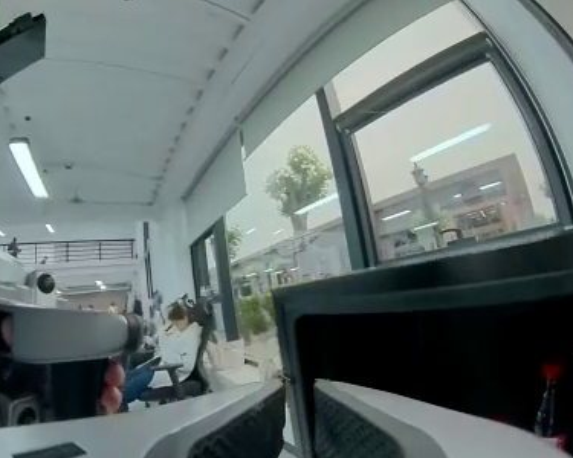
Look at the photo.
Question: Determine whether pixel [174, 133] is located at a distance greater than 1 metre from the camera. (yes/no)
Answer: yes

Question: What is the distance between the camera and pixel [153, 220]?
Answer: 3.52 metres

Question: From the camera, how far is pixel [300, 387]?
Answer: 0.20 metres

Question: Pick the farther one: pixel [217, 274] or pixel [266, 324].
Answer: pixel [217, 274]

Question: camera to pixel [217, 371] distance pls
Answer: 1.80 metres

